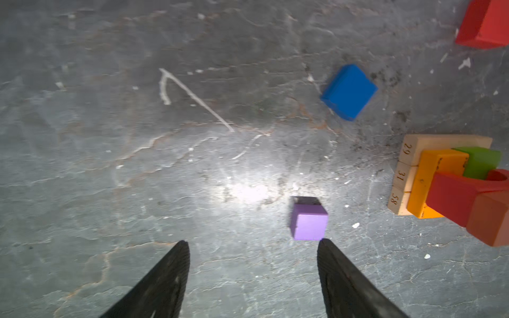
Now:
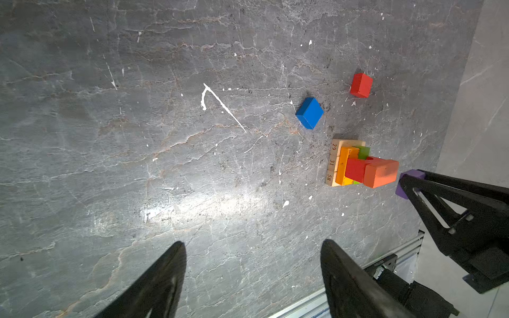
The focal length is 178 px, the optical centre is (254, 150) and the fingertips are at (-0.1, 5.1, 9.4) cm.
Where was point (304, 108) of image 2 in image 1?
[331, 87]
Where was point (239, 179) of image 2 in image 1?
[230, 193]
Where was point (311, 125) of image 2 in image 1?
[348, 115]
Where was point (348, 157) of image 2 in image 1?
[437, 170]
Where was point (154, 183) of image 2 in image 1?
[124, 192]
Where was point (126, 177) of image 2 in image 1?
[95, 184]
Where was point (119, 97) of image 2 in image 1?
[69, 99]
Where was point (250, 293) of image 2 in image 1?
out of view
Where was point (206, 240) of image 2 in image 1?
[194, 258]
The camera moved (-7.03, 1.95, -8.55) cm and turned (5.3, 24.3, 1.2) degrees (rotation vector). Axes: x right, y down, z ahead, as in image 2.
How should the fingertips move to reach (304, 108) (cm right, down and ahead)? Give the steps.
Match in image 1: (331, 87)
Lens distortion: small
With the camera's turn undone = (331, 87) rotated by (-5.3, -24.3, -1.2) degrees = (249, 109)
Shift in x = 249 − 304 = -55 px
Pixels from centre = 249 − 254 = -5 px
Depth = (focal length × move right − pixels from centre × move ahead) ÷ shift = (178 × (-7.03) − (-5) × (-8.55)) ÷ (-55) = (-1251.34 − 42.75) ÷ (-55) = -1294.09 ÷ (-55) = 23.5 cm
Right of the camera ≈ 6.6 cm
Down from the camera ≈ -5.1 cm
From the fingertips = (right, down, depth) − fingertips = (6.6, -5.1, 23.5) − (-0.1, 5.1, 9.4) = (6.7, -10.2, 14.1) cm
Between the fingers? no
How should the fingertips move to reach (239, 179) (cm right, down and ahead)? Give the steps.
Match in image 1: (230, 193)
Lens distortion: small
With the camera's turn undone = (230, 193) rotated by (-5.3, -24.3, -1.2) degrees = (142, 222)
Shift in x = 142 − 239 = -97 px
Pixels from centre = 142 − 254 = -112 px
Depth = (focal length × move right − pixels from centre × move ahead) ÷ shift = (178 × (-7.03) − (-112) × (-8.55)) ÷ (-97) = (-1251.34 − 957.6) ÷ (-97) = -2208.94 ÷ (-97) = 22.8 cm
Right of the camera ≈ -1.9 cm
Down from the camera ≈ 3.5 cm
From the fingertips = (right, down, depth) − fingertips = (-1.9, 3.5, 22.8) − (-0.1, 5.1, 9.4) = (-1.8, -1.6, 13.4) cm
Between the fingers? no
